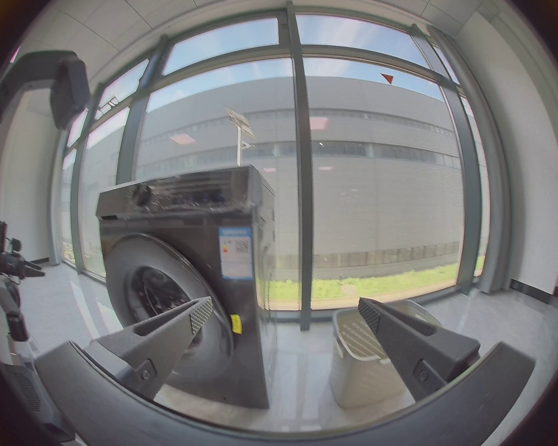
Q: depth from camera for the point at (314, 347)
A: 706 mm
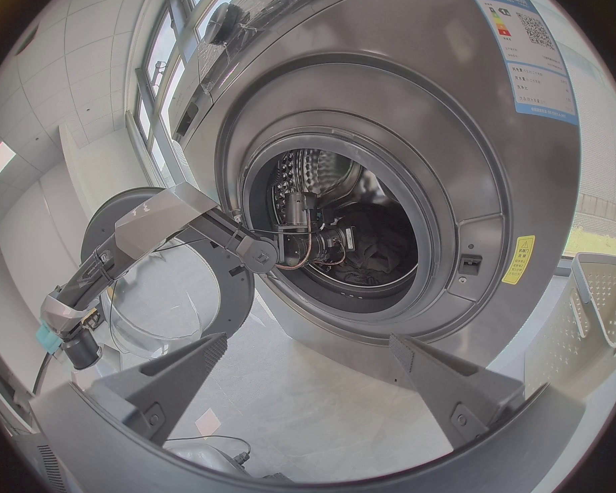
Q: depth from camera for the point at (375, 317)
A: 269 mm
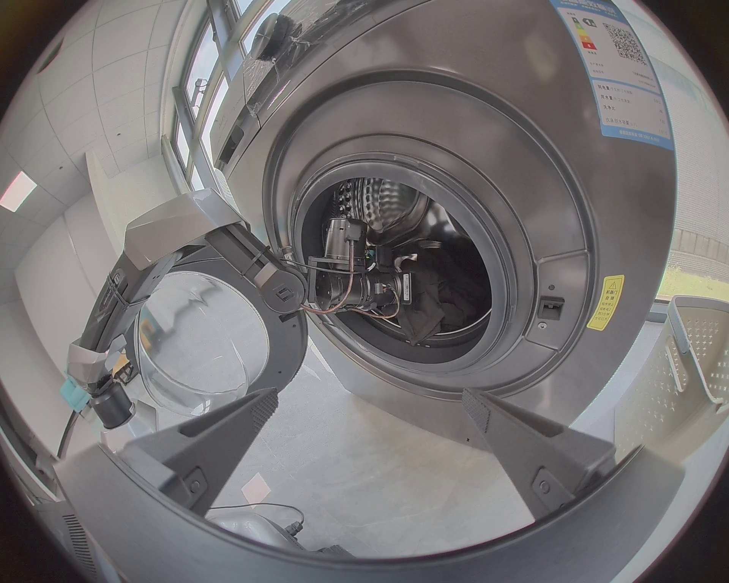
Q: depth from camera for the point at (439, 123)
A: 107 mm
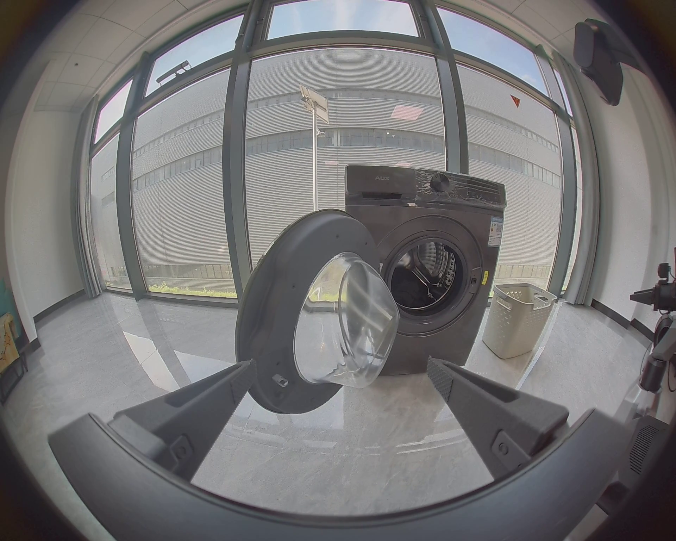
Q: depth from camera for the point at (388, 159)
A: 1039 mm
